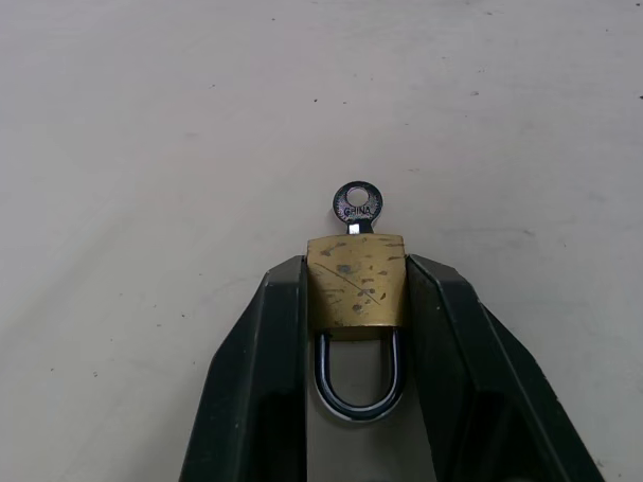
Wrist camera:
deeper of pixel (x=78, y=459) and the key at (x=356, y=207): the key at (x=356, y=207)
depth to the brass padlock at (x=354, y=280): 8.9 centimeters
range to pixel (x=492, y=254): 9.8 centimeters
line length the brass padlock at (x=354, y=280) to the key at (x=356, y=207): 2.3 centimeters
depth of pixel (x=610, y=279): 9.1 centimeters
